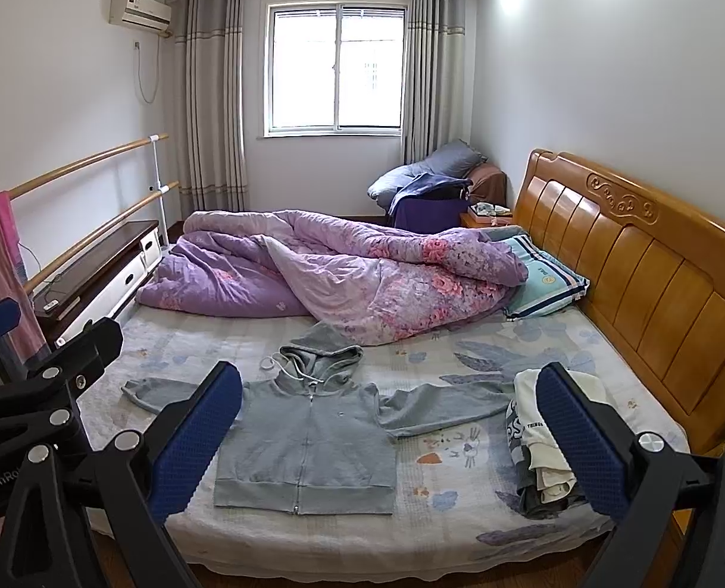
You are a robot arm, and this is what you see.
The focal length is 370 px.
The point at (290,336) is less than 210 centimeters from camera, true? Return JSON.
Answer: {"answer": true}
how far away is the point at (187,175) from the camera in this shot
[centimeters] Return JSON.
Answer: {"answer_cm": 347.6}
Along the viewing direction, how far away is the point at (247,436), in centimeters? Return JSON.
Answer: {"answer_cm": 90.1}
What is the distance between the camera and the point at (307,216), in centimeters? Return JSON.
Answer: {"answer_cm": 193.1}
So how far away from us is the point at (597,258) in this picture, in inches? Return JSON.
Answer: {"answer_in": 51.5}
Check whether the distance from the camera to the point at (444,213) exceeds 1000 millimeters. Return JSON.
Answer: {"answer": true}
